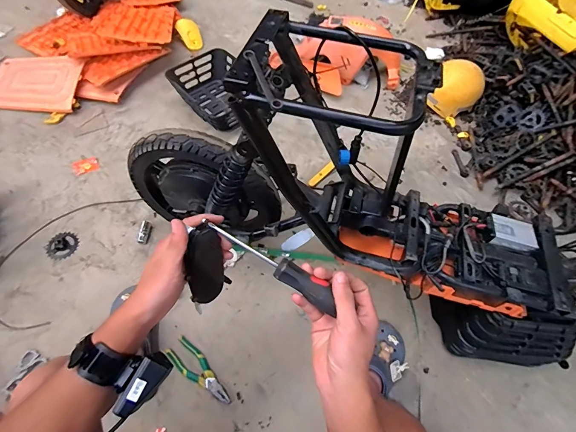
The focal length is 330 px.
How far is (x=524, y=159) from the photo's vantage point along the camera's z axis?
1166mm

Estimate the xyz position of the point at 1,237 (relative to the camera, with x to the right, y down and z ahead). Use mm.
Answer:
(-848, 64, 987)

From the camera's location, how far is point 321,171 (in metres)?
1.142

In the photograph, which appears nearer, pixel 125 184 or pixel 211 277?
pixel 211 277

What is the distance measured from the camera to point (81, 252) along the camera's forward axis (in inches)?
38.30

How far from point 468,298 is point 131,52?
56.78 inches

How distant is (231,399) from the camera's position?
80.0cm

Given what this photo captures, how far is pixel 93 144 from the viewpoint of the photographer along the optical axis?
3.878ft

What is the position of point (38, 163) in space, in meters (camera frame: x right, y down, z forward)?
(-0.835, -0.174, 1.115)

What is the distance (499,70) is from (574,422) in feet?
4.020

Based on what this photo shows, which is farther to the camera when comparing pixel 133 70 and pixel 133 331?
pixel 133 70

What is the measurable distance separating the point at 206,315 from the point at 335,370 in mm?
611

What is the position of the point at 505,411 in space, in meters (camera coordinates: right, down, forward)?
(0.540, 0.486, 0.829)

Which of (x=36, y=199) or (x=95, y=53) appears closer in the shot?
(x=36, y=199)

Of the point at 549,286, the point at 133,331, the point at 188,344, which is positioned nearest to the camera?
the point at 133,331

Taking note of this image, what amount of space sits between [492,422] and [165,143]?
101.2 cm

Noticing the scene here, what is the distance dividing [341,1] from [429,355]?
5.744 ft

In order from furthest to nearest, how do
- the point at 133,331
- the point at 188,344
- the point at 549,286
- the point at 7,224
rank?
1. the point at 7,224
2. the point at 188,344
3. the point at 549,286
4. the point at 133,331

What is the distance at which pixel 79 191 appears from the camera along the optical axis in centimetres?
107.0

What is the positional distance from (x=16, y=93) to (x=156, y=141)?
95.7cm

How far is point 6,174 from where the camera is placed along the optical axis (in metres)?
1.106

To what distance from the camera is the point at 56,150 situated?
115.0 centimetres

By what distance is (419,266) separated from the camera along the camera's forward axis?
71.5 cm
